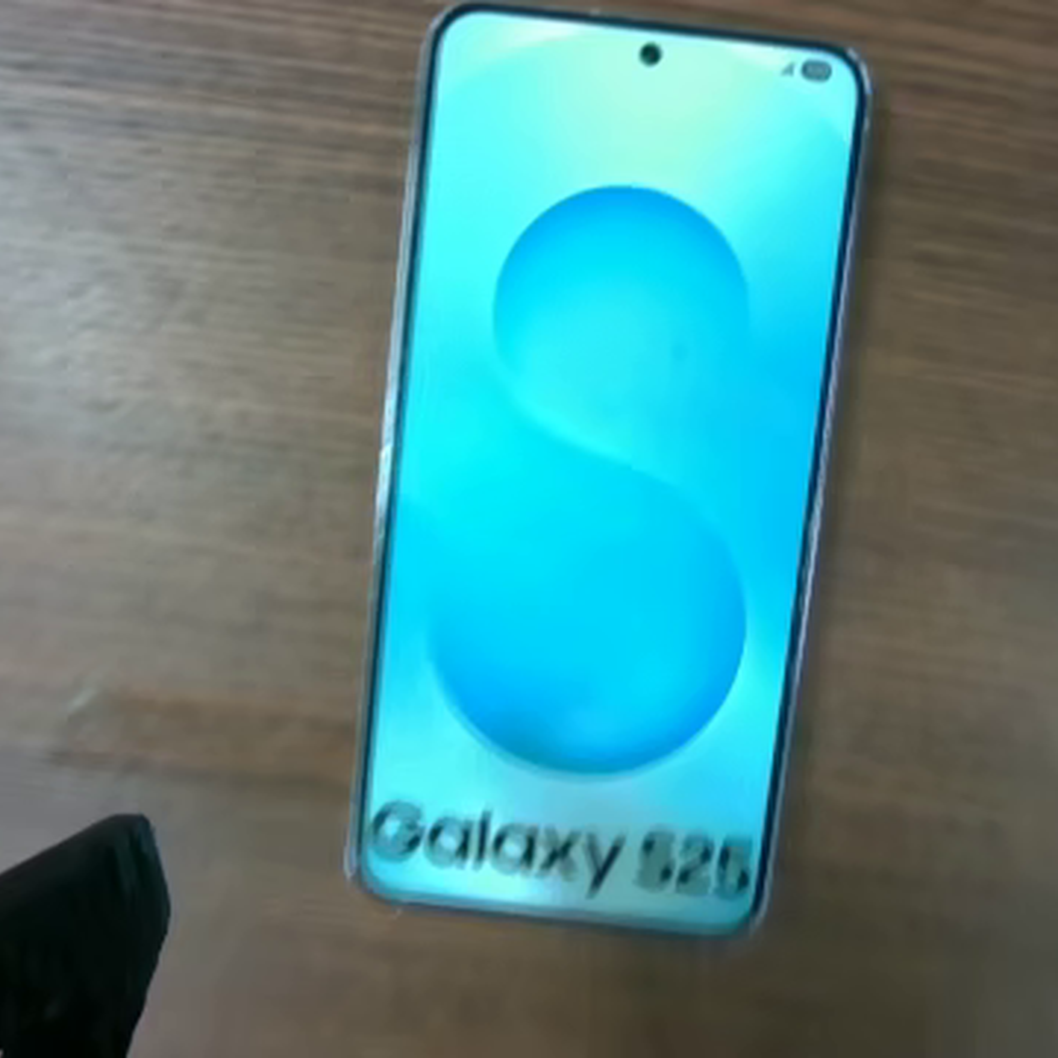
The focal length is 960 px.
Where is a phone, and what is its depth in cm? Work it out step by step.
Position in the image: (627, 224)
Edge pixels: (387, 444), (819, 496)
Apparent size = √((819 − 387)² + (496 − 444)²) = 435 px
True size ≈ 7.1 cm
Depth = focal length × true size ÷ apparent size = 960 × 7.1 ÷ 435 = 15.7 cm
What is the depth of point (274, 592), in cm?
16.2
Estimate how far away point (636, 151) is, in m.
0.150
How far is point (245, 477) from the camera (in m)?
0.160
